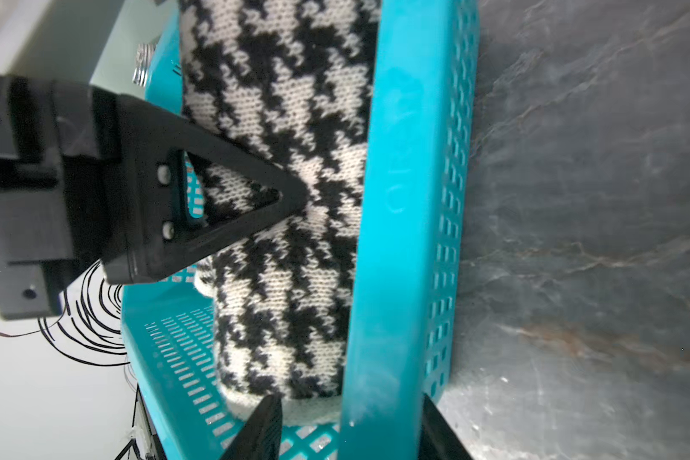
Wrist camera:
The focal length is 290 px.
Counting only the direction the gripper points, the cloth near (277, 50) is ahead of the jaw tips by 3.1 inches.
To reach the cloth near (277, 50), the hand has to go left.
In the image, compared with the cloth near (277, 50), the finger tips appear lower.
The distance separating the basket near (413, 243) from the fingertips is 2.3 inches.
